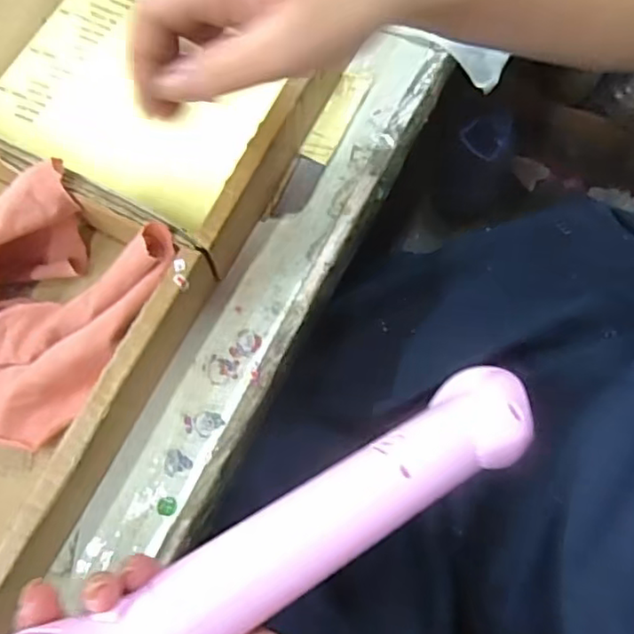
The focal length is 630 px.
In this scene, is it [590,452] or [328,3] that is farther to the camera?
[590,452]

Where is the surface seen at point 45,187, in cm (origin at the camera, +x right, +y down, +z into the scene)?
(-14.5, -6.9, 32.8)

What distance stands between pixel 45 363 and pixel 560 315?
1.040 feet

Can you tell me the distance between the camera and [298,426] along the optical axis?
0.441 meters

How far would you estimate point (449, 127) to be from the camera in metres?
0.950

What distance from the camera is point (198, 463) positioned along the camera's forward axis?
0.353 meters

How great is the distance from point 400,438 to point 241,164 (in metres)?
0.166

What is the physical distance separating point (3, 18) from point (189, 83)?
0.862 feet

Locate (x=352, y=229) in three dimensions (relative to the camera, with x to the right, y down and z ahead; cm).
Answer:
(2.1, -5.4, 39.2)

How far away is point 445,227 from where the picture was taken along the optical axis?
45.24 inches

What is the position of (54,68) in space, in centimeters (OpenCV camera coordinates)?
(-17.0, -16.0, 39.6)

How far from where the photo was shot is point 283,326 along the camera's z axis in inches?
14.76

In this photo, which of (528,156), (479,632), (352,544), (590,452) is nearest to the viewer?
(352,544)

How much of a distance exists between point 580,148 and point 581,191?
169 millimetres

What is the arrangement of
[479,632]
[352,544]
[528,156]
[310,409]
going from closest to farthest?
[352,544] → [479,632] → [310,409] → [528,156]

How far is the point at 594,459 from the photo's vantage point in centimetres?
29.2

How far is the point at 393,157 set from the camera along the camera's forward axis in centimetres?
40.8

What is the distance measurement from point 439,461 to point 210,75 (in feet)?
0.649

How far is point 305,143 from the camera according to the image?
0.399m

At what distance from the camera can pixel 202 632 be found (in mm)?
238

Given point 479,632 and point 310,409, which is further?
point 310,409

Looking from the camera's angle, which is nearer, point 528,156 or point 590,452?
point 590,452

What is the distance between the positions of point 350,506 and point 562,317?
0.713 ft
